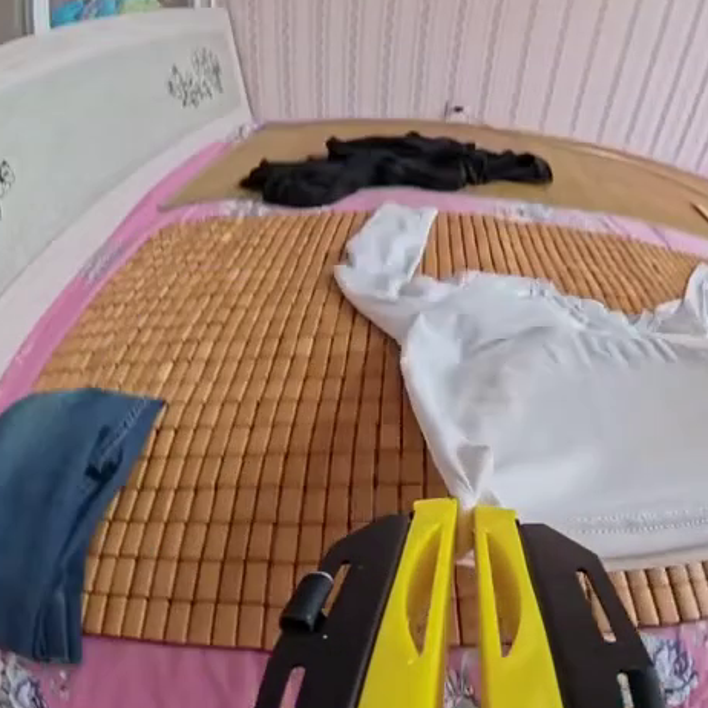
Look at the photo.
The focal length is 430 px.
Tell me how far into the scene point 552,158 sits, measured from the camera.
1352 millimetres.
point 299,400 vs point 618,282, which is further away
Point 618,282.
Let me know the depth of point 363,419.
469 millimetres.
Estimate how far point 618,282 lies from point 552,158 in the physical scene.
838 millimetres.
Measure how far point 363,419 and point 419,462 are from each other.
83 millimetres.
